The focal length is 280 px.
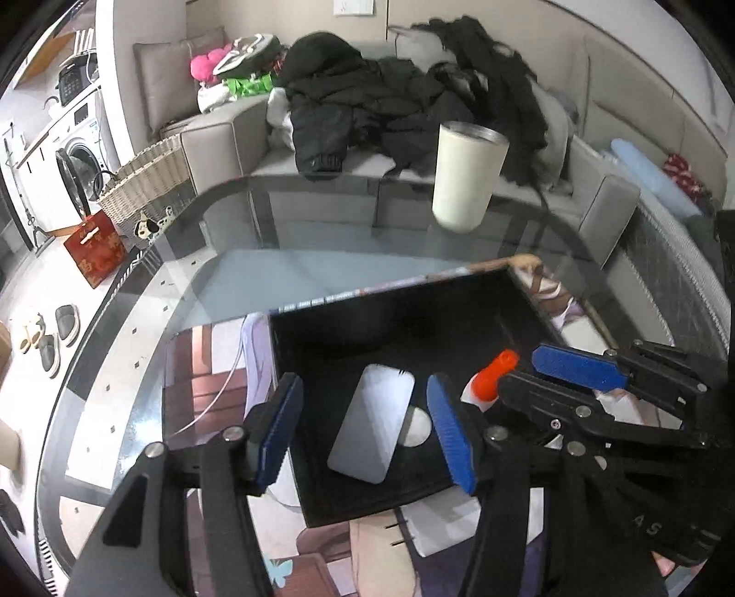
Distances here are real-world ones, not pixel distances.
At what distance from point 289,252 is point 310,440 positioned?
22.5cm

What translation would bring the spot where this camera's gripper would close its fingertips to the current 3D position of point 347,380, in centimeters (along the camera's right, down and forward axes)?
(-1.3, 2.0, 7.4)

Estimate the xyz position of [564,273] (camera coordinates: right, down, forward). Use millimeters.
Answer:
(265, -42, 307)

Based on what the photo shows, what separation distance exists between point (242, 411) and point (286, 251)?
200mm

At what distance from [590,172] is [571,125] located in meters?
0.223

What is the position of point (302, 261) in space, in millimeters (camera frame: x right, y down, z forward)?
(-71, -51, 313)

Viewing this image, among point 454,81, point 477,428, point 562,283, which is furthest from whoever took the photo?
point 454,81

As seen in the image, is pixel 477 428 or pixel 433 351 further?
pixel 433 351

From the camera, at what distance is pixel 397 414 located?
18.5cm

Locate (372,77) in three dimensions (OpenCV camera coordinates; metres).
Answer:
(0.024, -0.757, 0.711)

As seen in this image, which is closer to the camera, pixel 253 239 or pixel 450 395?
pixel 450 395

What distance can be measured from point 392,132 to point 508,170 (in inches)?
13.39

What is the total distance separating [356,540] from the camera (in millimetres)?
135

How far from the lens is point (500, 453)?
6.3 centimetres

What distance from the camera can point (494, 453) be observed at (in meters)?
0.065

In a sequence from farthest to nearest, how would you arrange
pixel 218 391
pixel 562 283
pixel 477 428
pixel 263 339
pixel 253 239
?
pixel 253 239, pixel 562 283, pixel 263 339, pixel 218 391, pixel 477 428

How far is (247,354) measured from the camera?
222 millimetres

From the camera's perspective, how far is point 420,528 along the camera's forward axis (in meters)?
0.140

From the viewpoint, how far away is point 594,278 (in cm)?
30.6

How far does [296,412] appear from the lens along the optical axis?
0.105 m

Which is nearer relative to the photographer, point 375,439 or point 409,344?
point 375,439

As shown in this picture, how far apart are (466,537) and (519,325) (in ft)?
0.520

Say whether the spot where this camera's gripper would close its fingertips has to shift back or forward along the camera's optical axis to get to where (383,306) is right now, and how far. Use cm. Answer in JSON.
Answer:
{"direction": "forward", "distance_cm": 5.2}

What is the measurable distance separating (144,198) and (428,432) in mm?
1059

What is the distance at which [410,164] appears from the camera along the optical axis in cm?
65.5

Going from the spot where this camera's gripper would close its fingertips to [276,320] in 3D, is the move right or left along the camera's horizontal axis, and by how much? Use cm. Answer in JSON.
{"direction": "left", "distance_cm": 5.2}

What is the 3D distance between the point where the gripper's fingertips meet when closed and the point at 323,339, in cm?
6.8
